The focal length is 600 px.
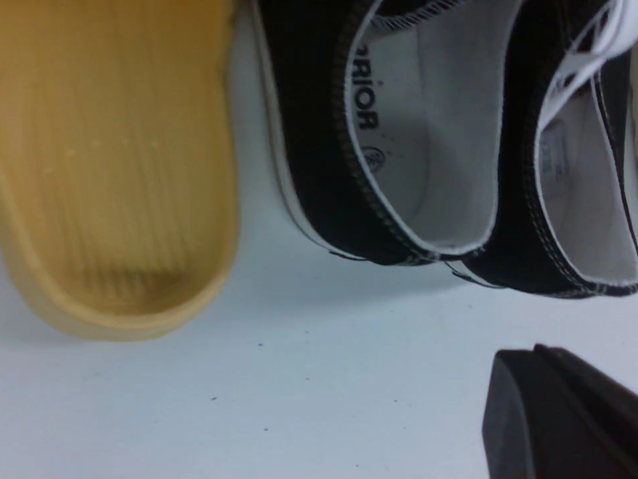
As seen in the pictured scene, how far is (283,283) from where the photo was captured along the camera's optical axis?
0.823 feet

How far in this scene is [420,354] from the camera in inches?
10.91

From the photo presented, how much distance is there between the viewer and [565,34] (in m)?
0.182

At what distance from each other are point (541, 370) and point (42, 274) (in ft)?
0.504

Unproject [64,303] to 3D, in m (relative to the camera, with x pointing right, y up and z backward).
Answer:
(-0.083, -0.021, -0.193)

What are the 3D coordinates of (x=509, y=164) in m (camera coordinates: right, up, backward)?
(0.063, 0.025, -0.203)

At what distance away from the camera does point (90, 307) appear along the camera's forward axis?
197 millimetres

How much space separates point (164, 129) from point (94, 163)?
27mm

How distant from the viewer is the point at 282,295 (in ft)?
0.824

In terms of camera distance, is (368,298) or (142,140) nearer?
(142,140)

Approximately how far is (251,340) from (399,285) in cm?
7.1

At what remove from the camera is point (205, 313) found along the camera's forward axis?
241 mm

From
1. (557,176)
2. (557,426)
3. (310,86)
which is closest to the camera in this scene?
(557,426)

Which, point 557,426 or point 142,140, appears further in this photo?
point 142,140

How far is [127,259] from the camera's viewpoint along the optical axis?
214 millimetres

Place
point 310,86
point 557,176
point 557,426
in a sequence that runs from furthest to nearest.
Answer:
point 557,176 > point 310,86 > point 557,426

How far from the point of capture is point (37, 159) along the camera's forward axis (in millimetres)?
202

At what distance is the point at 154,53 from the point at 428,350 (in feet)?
0.568

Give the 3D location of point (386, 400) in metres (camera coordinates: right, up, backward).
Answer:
(0.031, -0.073, -0.273)

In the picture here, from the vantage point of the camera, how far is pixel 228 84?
0.237 meters

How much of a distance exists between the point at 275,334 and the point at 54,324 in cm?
8.7

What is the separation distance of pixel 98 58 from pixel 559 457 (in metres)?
0.189
